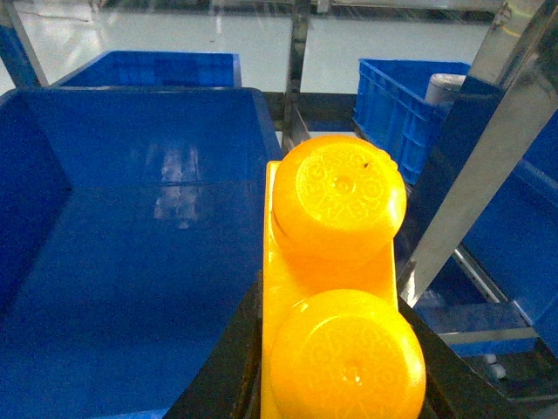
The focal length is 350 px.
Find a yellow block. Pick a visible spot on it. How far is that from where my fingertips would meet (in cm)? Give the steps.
Where the fingertips would meet: at (316, 298), depth ≈ 10.0 cm
Yellow block: at (342, 357), depth ≈ 6.1 cm
Forward = object depth - fingertip depth = 6.1 - 10.0 = -3.9 cm
Right of the fingertips ≈ 0.1 cm
Down from the fingertips ≈ 0.2 cm
Straight-line distance = √(forward² + right² + down²) = √((-3.9)² + 0.1² + 0.2²) = 3.9 cm
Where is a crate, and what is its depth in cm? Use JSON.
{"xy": [115, 67], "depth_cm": 88.2}
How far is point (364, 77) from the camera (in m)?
0.935
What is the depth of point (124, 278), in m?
0.468
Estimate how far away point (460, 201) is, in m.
0.247
